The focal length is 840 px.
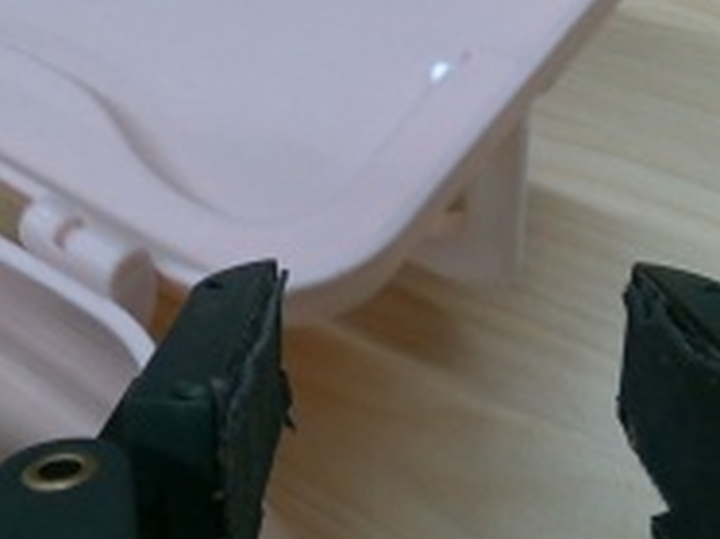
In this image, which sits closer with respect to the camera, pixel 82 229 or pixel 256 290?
pixel 256 290

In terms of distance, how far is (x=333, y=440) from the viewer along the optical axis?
0.775 feet

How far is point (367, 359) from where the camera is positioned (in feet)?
0.813

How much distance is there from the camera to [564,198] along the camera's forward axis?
26.6 cm

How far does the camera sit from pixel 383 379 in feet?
0.799

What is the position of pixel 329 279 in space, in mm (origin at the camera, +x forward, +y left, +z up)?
(139, 5, -2)

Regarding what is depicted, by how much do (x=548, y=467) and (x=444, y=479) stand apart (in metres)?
0.028

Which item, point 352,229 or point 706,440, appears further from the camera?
point 352,229

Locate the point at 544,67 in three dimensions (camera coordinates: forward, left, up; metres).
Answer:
(0.163, -0.036, 0.040)

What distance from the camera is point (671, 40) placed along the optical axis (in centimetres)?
29.3

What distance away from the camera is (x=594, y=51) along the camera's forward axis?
0.296 m

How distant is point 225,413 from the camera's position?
0.238 ft

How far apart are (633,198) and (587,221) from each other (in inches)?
0.67

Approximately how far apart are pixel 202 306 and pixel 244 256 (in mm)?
59

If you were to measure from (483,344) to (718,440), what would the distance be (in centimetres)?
16.8

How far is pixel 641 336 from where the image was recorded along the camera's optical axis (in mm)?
92

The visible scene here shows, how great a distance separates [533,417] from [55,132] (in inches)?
5.59

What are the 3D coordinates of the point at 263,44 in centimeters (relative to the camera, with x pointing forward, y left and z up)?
(20.0, 2.3, 5.4)

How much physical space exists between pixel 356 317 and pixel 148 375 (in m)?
0.180

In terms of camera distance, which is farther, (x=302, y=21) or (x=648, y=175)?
(x=648, y=175)

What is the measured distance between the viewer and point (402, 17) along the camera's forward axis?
0.200 meters

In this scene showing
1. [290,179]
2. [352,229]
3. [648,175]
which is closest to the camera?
[352,229]

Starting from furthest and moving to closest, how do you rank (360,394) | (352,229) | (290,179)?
(360,394)
(290,179)
(352,229)
